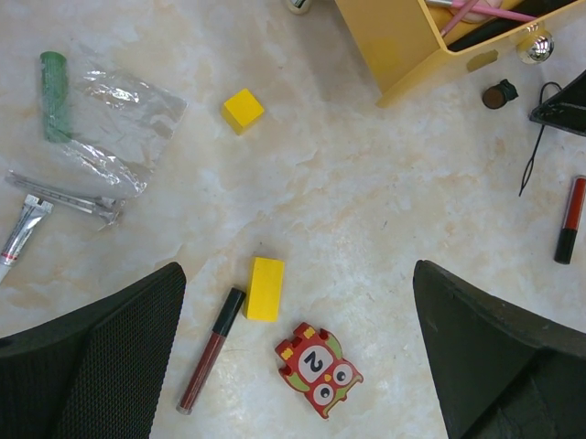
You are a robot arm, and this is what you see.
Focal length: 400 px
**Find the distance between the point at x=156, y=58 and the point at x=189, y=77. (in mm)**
32

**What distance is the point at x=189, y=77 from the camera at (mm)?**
346

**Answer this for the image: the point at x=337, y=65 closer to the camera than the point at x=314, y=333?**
no

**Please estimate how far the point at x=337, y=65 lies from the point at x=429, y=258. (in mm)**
209

